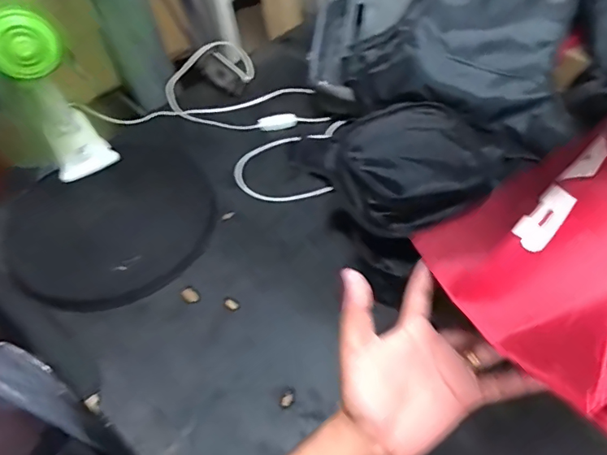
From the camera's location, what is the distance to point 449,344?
370 mm

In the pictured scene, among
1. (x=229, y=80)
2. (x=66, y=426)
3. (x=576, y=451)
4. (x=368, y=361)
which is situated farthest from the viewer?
(x=229, y=80)

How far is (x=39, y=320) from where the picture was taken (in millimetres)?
634

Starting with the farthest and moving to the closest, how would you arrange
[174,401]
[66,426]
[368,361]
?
[66,426]
[174,401]
[368,361]

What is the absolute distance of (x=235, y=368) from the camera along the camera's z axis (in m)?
0.543

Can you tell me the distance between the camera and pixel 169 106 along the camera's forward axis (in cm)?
92.5

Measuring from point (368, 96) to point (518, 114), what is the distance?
0.705 ft

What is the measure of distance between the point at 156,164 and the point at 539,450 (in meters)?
0.640

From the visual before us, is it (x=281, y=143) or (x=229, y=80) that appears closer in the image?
(x=281, y=143)

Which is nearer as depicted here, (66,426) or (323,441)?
(323,441)

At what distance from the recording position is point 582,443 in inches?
17.53

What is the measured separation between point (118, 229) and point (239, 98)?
367mm

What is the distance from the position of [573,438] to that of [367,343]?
25.9 centimetres

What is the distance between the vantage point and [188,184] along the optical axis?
739mm

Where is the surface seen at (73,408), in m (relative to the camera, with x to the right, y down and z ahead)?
(-0.293, 0.230, 0.637)

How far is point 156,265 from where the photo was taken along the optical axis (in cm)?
63.5

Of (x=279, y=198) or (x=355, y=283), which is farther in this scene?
(x=279, y=198)

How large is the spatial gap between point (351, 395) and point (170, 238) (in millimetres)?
406

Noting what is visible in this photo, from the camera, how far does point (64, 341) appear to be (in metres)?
0.627

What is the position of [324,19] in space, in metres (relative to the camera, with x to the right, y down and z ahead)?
(0.035, -0.341, 0.802)

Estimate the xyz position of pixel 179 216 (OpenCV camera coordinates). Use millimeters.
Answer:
(-172, -15, 691)

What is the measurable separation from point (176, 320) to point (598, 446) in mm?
463

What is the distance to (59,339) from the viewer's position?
0.631 metres
